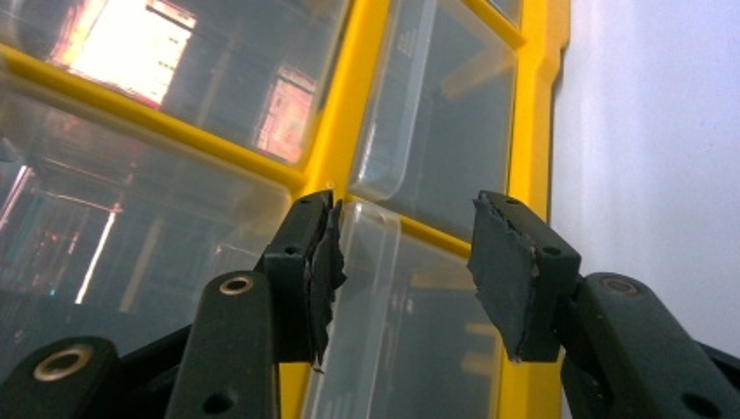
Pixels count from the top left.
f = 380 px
Operator: What's the camera depth reading for the surface at 16,210? Tell me briefly.
Robot: The depth of the surface at 16,210 is 2.8 inches.
Operator: Give the 3D distance separating the surface at 348,395 and the surface at 16,210. Tell me briefly.
Robot: Measured point to point, the surface at 348,395 and the surface at 16,210 are 3.1 inches apart.
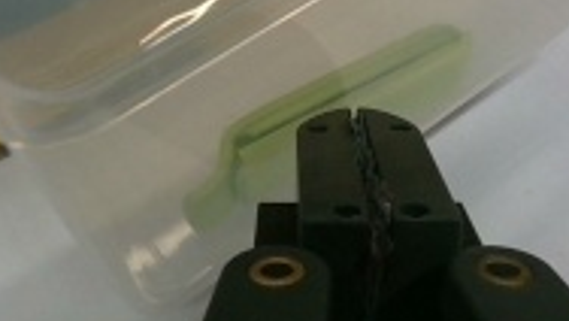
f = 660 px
Operator: What's the camera depth reading for the surface at 340,189? Tell me briefly.
Robot: The depth of the surface at 340,189 is 3.4 inches.
Operator: Give the 3D distance separating the surface at 449,125 and the surface at 379,143. Tell me briefly.
Robot: Measured point to point, the surface at 449,125 and the surface at 379,143 are 2.9 inches apart.
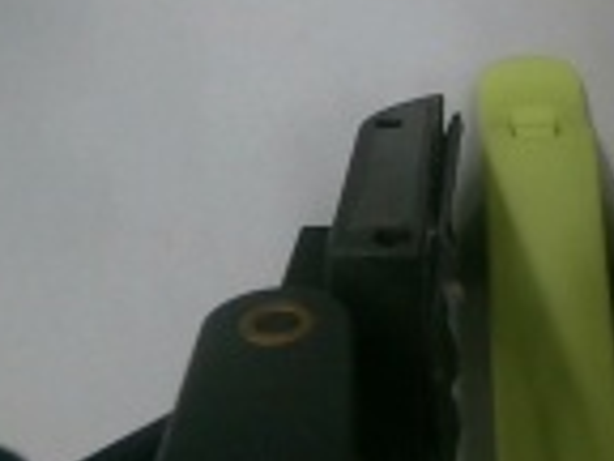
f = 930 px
Operator: What's the camera depth reading for the surface at 356,309? Tell me briefly.
Robot: The depth of the surface at 356,309 is 2.9 inches.
Operator: Give the 3D distance separating the surface at 240,96 and the surface at 390,202. Tell me briefly.
Robot: Measured point to point, the surface at 240,96 and the surface at 390,202 are 1.9 inches apart.
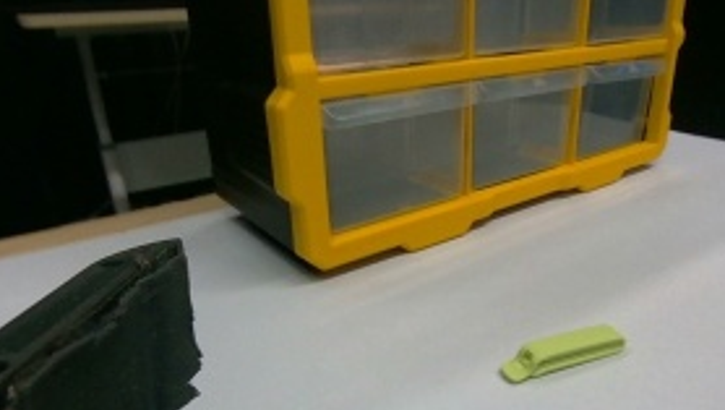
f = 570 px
Operator: What's the camera depth reading for the surface at 108,103? Tell me briefly.
Robot: The depth of the surface at 108,103 is 62.9 inches.
Operator: Give the 3D distance separating the surface at 22,215 and the surface at 314,340. Tell me briefly.
Robot: Measured point to point, the surface at 22,215 and the surface at 314,340 are 59.8 inches apart.
